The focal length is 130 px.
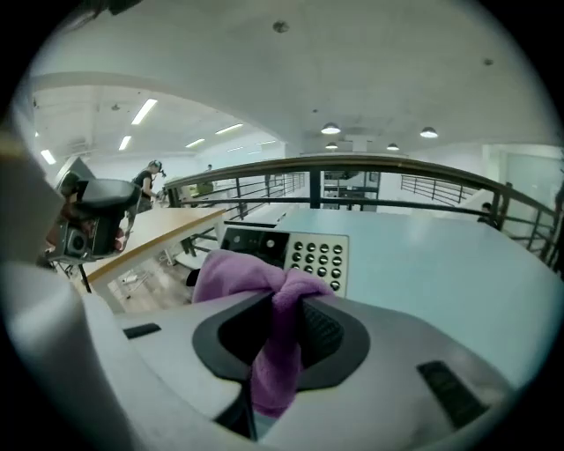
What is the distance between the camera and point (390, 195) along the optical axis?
5.088 m

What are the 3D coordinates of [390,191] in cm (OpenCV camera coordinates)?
(488.7, -145.3, 505.6)

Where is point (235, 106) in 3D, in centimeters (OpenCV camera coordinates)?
(-77.3, -188.1, 165.7)

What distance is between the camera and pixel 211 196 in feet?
6.006

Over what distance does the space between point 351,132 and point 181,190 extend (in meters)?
5.455

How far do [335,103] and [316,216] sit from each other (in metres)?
3.963

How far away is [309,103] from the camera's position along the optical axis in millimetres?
2732

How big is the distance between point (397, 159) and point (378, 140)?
5.571 m

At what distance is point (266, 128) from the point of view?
259.8cm

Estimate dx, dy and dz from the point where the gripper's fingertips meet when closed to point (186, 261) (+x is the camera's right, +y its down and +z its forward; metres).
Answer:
(-1.131, 0.390, 1.214)

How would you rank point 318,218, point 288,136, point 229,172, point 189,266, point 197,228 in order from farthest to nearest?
point 288,136
point 189,266
point 229,172
point 197,228
point 318,218

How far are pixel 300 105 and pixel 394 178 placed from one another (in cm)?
507.4

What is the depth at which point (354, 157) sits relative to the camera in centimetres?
55.1

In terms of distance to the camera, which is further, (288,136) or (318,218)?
(288,136)

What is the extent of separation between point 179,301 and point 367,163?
168.3 centimetres

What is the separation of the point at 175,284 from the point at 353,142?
6289 millimetres

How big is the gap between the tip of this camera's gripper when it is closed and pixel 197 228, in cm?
69.1

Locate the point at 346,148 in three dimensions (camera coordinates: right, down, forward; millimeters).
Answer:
(2650, -3167, 4892)

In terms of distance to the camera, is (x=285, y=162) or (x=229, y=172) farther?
(x=229, y=172)

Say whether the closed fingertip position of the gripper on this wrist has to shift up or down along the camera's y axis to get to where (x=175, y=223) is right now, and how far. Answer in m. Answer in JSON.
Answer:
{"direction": "up", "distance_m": 0.053}

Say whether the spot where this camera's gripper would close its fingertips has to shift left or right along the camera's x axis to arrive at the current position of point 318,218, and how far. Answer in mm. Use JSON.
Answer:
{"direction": "right", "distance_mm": 148}

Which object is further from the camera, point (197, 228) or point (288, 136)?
point (288, 136)

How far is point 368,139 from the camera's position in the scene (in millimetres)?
4064

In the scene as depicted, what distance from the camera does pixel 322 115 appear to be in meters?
3.263

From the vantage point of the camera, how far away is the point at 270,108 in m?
2.385

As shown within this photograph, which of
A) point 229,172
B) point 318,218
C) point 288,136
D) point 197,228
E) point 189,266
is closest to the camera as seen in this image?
point 318,218

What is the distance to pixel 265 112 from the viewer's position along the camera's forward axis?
2.327 metres
